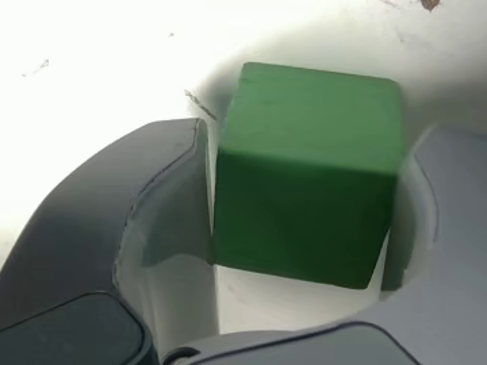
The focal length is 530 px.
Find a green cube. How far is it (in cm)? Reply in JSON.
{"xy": [311, 138], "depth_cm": 11.3}
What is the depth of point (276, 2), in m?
0.13
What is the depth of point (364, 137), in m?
0.11
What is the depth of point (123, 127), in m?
0.17
